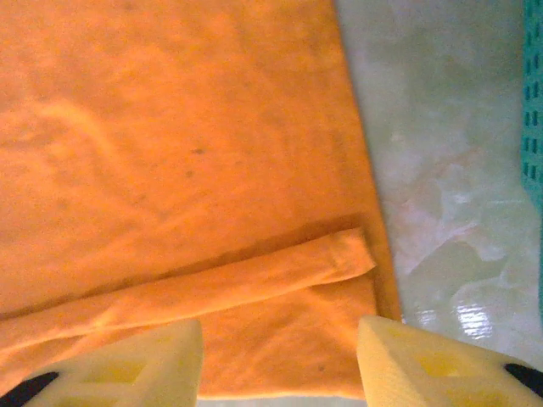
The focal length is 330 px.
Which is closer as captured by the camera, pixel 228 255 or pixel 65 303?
pixel 228 255

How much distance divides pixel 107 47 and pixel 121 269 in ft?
0.478

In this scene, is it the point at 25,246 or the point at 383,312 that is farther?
the point at 25,246

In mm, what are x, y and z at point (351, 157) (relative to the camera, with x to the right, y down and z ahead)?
(42, -25, 179)

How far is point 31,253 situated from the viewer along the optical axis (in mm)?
250

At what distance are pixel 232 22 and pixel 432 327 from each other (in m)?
0.204

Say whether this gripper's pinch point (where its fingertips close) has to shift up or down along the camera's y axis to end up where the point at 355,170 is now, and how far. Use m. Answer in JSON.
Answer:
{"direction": "up", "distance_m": 0.055}

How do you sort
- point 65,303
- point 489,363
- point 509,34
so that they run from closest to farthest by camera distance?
point 489,363 < point 509,34 < point 65,303

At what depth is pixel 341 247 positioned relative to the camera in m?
0.179

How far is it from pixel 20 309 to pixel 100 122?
175 mm

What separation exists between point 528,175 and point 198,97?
0.579ft

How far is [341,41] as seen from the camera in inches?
6.66

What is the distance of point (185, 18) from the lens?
0.187 m

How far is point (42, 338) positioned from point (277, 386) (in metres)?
0.185

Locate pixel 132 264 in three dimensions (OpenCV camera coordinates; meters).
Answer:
(-0.098, 0.042, 0.229)

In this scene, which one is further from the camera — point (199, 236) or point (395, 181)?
point (199, 236)

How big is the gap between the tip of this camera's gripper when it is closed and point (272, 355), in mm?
135

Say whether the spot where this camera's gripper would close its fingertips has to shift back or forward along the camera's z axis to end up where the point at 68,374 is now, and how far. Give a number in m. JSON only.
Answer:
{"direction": "back", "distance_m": 0.030}

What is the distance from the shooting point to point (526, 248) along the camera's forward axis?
166mm

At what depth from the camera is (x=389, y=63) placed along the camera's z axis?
16.6cm

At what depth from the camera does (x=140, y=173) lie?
21.3 cm

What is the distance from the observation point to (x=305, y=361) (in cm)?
20.5

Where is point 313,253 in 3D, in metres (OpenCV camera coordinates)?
(0.022, 0.028, 0.184)

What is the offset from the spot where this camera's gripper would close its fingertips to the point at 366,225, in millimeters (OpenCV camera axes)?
(50, -25, 90)

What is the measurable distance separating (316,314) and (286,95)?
12.9 centimetres

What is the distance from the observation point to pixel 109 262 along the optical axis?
0.233m

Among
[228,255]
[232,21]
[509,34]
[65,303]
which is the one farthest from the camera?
[65,303]
